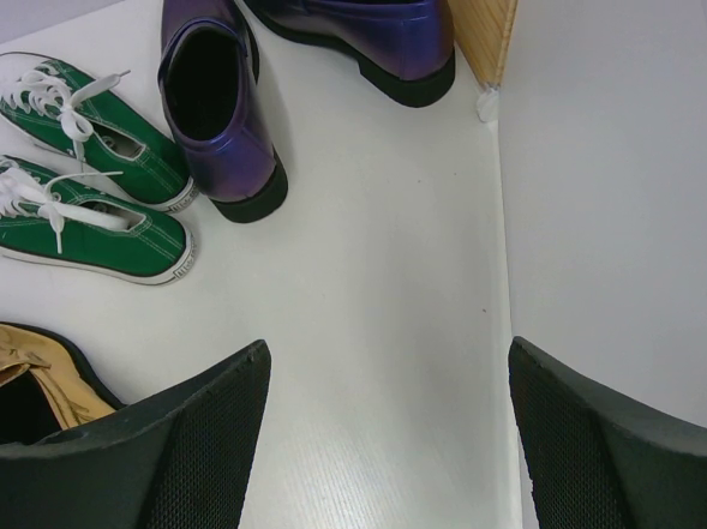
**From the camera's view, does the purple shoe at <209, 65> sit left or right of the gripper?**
Left.

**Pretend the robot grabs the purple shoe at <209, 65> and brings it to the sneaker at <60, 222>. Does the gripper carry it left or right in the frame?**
Left.

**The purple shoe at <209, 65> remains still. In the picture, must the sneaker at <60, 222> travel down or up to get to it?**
Up.

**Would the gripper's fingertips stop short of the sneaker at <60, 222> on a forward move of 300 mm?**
No.

